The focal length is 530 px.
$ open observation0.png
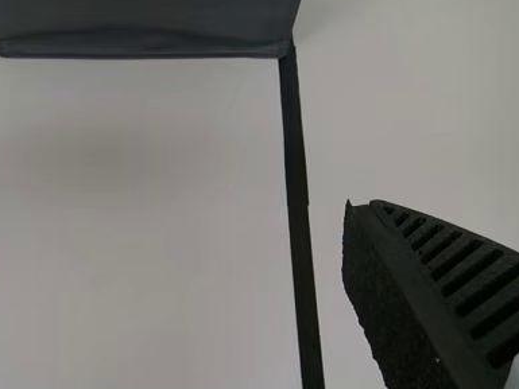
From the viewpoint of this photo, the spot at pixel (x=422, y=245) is 102 mm away.
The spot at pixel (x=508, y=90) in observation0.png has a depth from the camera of 566 mm.
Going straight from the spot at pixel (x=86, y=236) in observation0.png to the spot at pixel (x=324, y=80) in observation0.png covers 277 mm.
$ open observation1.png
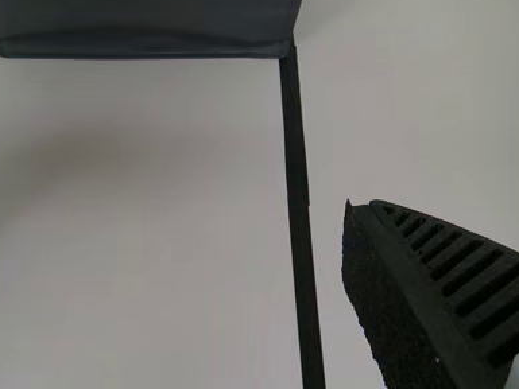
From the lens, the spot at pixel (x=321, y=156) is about 502 mm away.
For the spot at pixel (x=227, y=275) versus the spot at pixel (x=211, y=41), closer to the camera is the spot at pixel (x=227, y=275).
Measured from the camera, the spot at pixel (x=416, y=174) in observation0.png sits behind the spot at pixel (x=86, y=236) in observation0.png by 71 mm.
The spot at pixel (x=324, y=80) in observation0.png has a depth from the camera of 538 mm.
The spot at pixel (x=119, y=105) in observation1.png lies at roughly 495 mm from the camera.
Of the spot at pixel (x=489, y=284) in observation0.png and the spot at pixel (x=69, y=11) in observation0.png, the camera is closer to the spot at pixel (x=489, y=284) in observation0.png.
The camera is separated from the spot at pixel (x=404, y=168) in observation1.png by 510 mm.
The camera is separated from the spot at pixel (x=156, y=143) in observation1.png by 483 mm.
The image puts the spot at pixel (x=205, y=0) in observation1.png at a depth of 459 mm.
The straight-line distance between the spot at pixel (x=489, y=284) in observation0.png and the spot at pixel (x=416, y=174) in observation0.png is 438 mm.
